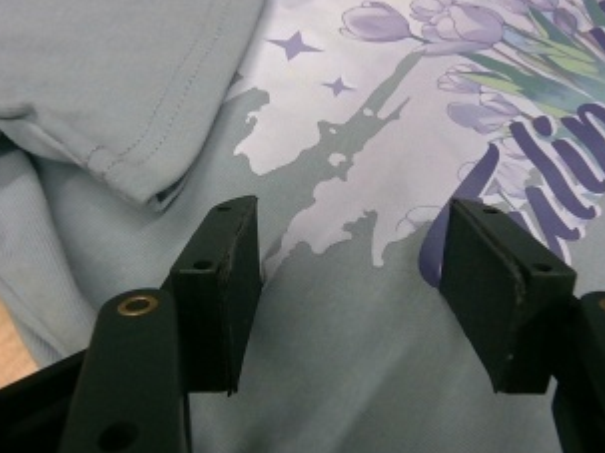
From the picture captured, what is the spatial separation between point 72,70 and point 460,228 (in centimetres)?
12.4

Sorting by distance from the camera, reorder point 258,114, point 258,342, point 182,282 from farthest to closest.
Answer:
point 258,114, point 258,342, point 182,282

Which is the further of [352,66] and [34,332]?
[352,66]

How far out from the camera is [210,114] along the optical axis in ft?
0.398

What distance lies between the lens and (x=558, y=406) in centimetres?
7.0

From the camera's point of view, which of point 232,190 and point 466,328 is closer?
point 466,328

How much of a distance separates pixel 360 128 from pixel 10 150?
0.089 meters

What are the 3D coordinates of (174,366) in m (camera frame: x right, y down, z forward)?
(-0.017, 0.019, 0.058)

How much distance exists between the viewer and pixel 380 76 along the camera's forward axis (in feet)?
0.447

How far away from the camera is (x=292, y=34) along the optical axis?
0.144 metres

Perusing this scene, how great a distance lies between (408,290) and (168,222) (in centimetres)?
5.9

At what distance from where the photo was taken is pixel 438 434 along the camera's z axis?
8.5 cm

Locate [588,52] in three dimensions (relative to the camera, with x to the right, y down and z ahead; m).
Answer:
(0.095, -0.058, 0.140)

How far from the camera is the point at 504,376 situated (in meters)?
0.075

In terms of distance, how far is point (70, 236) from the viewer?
0.106m

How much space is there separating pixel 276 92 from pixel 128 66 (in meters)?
0.045

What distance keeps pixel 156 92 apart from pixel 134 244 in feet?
0.151

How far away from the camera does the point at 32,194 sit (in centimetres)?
10.5

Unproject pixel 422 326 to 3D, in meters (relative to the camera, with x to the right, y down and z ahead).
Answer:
(0.026, 0.022, 0.093)

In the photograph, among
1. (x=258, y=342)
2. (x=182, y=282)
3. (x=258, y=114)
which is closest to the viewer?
(x=182, y=282)

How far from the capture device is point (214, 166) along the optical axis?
11.4 cm

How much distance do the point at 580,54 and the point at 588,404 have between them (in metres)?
0.124
